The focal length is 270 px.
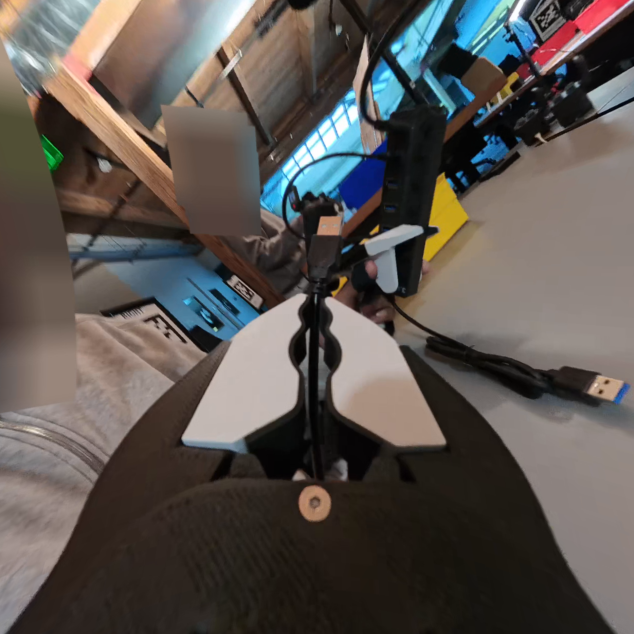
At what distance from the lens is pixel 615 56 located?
143.7 cm

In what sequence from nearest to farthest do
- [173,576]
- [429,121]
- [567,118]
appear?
[173,576] < [429,121] < [567,118]

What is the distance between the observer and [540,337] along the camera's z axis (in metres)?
0.210

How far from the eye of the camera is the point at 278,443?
0.071 meters

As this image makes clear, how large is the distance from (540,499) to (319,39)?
644.0 cm

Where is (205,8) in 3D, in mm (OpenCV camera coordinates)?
(-755, -2085, 1825)

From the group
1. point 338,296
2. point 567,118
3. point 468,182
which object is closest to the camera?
point 338,296

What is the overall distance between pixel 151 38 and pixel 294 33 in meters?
3.192

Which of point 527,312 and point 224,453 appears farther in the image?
point 527,312

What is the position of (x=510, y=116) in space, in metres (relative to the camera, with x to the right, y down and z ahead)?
(1.532, -1.593, 2.152)

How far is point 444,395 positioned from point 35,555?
0.249 metres

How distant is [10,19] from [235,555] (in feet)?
8.139

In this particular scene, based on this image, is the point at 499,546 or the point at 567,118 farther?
the point at 567,118

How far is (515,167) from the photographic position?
58.9 centimetres

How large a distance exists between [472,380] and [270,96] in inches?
238.11

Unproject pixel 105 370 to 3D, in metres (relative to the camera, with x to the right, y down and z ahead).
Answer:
(-0.232, 0.058, 0.300)

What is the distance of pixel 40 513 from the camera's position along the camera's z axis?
0.182 meters

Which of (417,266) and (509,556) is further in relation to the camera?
(417,266)

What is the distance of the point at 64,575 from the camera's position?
4.5 cm

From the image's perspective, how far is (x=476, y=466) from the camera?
0.061 m

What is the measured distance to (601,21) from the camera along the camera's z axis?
1.441m

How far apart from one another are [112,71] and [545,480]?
297.4 cm

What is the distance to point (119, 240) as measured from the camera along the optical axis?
172.16 inches
